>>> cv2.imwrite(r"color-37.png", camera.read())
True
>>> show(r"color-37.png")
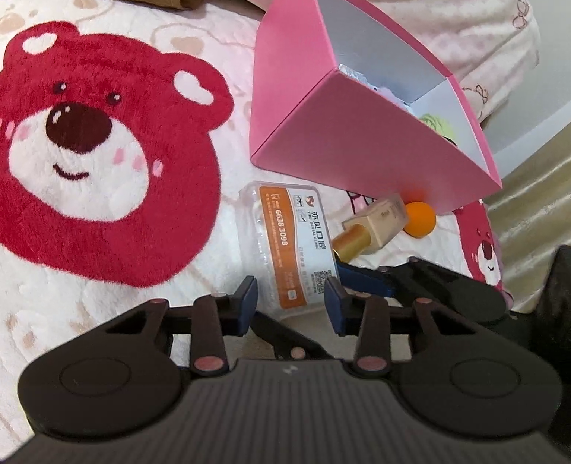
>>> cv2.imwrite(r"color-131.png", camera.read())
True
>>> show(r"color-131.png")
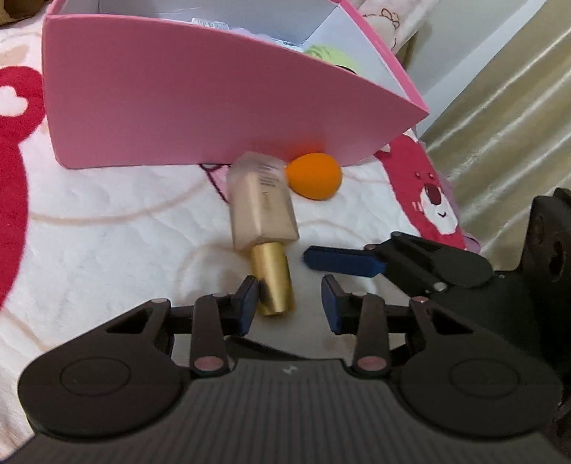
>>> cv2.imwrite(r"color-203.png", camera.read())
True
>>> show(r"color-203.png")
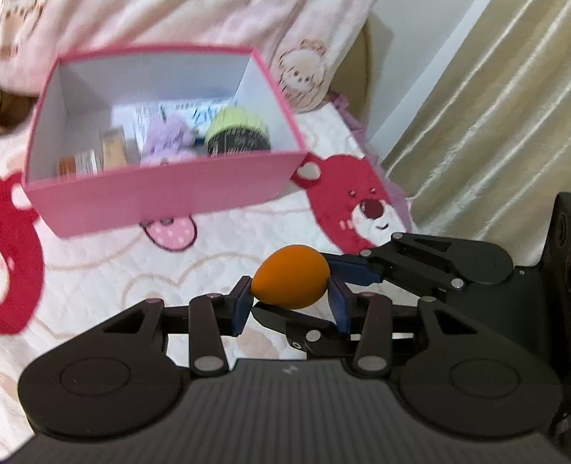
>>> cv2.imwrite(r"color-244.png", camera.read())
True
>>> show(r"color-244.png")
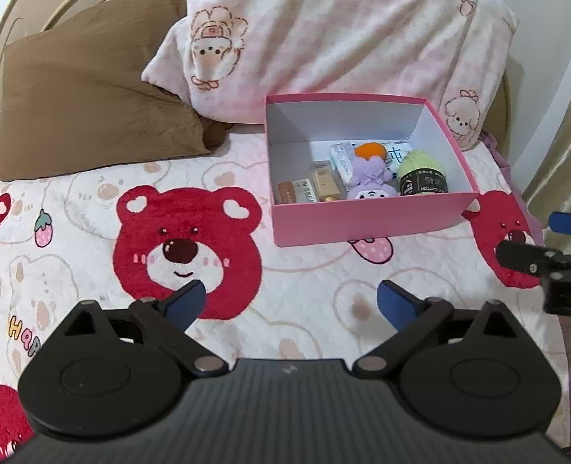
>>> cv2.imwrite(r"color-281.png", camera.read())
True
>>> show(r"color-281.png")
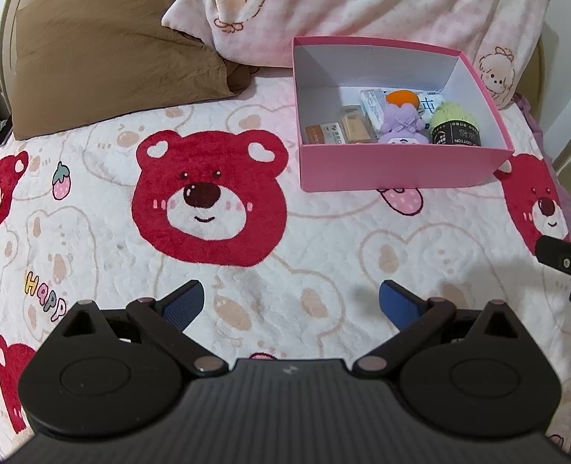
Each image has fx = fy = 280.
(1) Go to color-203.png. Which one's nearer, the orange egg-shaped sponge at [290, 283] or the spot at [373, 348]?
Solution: the spot at [373, 348]
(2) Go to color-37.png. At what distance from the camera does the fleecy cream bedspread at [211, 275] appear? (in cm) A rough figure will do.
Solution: 17 cm
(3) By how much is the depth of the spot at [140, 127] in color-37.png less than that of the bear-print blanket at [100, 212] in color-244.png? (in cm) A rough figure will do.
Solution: 23 cm
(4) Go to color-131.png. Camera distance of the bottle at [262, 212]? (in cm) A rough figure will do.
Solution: 17 cm
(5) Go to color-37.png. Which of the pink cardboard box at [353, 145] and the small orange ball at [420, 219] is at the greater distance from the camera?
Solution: the small orange ball
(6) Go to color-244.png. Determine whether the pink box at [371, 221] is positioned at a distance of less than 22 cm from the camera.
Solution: no
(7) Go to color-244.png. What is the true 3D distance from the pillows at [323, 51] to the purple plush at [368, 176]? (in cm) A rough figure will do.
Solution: 22 cm
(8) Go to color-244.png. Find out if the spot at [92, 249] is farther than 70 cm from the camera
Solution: no
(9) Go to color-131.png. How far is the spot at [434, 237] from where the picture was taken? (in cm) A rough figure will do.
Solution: 33 cm
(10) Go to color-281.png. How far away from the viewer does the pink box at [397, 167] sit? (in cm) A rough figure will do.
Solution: 31 cm
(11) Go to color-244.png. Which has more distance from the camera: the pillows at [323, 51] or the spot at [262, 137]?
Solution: the spot at [262, 137]
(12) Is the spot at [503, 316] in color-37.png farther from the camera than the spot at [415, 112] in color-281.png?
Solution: no
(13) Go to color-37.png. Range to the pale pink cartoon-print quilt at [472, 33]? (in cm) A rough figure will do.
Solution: 28 cm
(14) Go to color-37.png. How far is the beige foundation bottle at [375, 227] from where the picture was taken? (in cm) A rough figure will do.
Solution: 23 cm
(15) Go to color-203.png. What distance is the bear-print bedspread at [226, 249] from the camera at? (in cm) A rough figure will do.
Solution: 32 cm
